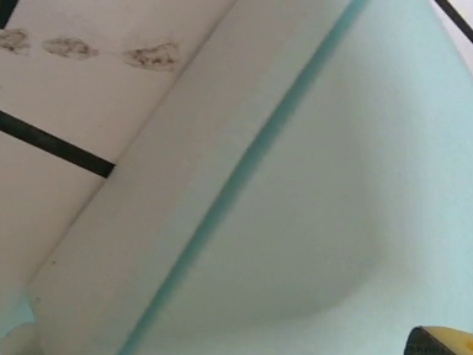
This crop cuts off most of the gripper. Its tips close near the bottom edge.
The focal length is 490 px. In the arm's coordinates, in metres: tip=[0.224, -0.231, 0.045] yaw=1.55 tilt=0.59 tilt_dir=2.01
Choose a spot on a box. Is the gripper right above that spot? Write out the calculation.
Box: pixel (355, 180)
Where the gripper would land: (123, 276)
Offset right in the picture ≈ 0.035 m
Offset up in the picture ≈ 0.030 m
Picture right, in the arm's axes = (cos(yaw), sin(yaw)) = (cos(1.55), sin(1.55)) = (0.021, 1.000)
Picture up, in the arm's axes = (-sin(yaw), cos(yaw)) = (-1.000, 0.021)
Move = offset right · picture right + offset up · picture up = 0.035 · (0.021, 1.000) + 0.030 · (-1.000, 0.021) = (-0.029, 0.036) m
Target = tip + move = (0.224, -0.231) + (-0.029, 0.036) = (0.195, -0.195) m
Length of the move = √((-0.029)² + 0.036²) = 0.046 m
Lined up (within 0.02 m)? 0.046 ≥ 0.02, so no
